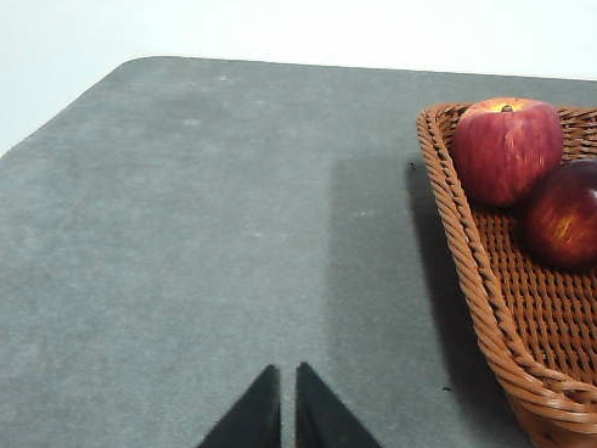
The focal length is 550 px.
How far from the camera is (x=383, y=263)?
1.145 feet

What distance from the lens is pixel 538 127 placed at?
35.1 centimetres

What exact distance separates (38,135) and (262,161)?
0.207m

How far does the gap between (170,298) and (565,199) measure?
0.745 ft

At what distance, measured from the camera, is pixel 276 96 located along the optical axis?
613 mm

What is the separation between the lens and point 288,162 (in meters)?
0.472

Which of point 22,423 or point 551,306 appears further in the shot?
point 551,306

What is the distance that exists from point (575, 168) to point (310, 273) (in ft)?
0.532

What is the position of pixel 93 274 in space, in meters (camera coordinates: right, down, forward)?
(-0.123, 0.030, 0.328)

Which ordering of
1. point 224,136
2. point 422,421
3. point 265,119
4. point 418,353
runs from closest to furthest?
1. point 422,421
2. point 418,353
3. point 224,136
4. point 265,119

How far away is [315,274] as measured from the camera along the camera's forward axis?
337mm

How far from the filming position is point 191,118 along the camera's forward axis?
1.797 feet

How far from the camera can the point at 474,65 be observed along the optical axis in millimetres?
708

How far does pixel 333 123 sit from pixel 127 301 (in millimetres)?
309

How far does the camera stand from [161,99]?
1.961ft

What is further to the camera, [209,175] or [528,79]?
[528,79]

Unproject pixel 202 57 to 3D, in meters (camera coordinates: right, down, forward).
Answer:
(-0.126, -0.217, 0.732)

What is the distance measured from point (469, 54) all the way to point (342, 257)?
1.500 feet

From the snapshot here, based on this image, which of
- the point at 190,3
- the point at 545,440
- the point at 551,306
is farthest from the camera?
the point at 190,3

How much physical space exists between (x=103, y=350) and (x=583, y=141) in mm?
363

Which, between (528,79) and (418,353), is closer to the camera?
(418,353)

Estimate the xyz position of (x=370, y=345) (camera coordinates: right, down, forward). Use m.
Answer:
(0.037, 0.063, 0.286)

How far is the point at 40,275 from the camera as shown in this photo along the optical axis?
32.6 centimetres
